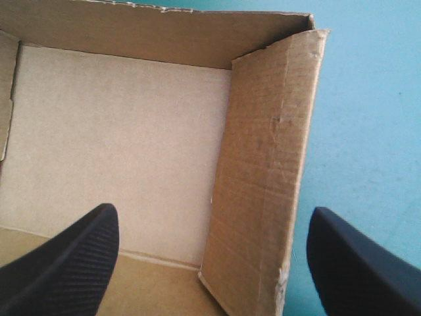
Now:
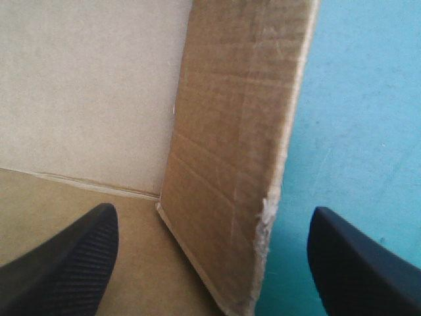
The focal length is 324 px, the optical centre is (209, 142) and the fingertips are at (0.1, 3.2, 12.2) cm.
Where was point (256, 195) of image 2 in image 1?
[275, 266]
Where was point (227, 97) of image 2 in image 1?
[252, 198]
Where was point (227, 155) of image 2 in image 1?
[254, 238]
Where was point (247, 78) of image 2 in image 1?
[265, 189]
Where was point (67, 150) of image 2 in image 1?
[127, 229]
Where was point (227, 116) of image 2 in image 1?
[253, 212]
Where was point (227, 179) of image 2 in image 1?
[255, 254]
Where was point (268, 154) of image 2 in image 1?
[281, 239]
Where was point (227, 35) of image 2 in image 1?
[251, 158]
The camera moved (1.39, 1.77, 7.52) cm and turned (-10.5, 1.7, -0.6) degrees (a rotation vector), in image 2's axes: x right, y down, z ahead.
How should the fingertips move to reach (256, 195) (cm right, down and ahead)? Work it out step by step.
In image 1: (275, 266)
Lens distortion: small, but the shift is too small to rely on once the turn is undone
Depth ≈ 10.8 cm
Right of the camera = (x - centre x) × depth / focal length = (256 - 209) × 10.8 / 324 = 1.6 cm
Down from the camera = (y - centre y) × depth / focal length = (195 - 142) × 10.8 / 324 = 1.8 cm
Offset = (right, down, depth) - fingertips = (1.6, 1.8, 10.8) - (0.1, 3.2, 12.2) = (1.5, -1.4, -1.4) cm
Between the fingers? no
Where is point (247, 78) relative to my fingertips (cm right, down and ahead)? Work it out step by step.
In image 1: (265, 189)
Lens distortion: small
With the camera's turn undone = (265, 189) rotated by (10.5, -1.7, 0.6) degrees = (254, 130)
Shift in y = 130 - 78 = 52 px
Pixels from centre = 130 - 142 = -12 px
Depth = (focal length × move down - pixels from centre × move ahead) / shift = (324 × 1.77 - (-12) × 7.52) / 52 = (573.48 - (-90.24)) / 52 = 663.72 / 52 = 12.8 cm
Right of the camera = (x - centre x) × depth / focal length = (247 - 209) × 12.8 / 324 = 1.5 cm
Down from the camera = (y - centre y) × depth / focal length = (78 - 142) × 12.8 / 324 = -2.5 cm
Offset = (right, down, depth) - fingertips = (1.5, -2.5, 12.8) - (0.1, 3.2, 12.2) = (1.4, -5.7, 0.6) cm
Between the fingers? no
